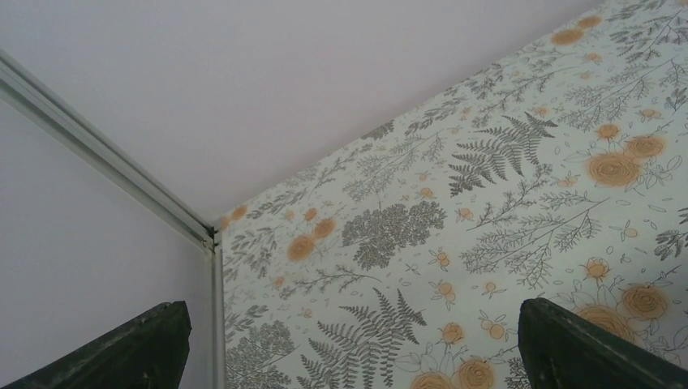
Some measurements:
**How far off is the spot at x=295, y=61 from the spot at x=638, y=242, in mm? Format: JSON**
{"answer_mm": 433}

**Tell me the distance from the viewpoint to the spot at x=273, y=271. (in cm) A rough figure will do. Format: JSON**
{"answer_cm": 46}

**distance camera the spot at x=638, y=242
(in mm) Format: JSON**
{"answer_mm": 305}

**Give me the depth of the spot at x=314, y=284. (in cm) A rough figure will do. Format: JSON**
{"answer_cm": 42}

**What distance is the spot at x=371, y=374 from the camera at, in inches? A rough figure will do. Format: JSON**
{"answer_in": 13}

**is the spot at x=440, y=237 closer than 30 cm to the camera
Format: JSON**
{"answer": false}

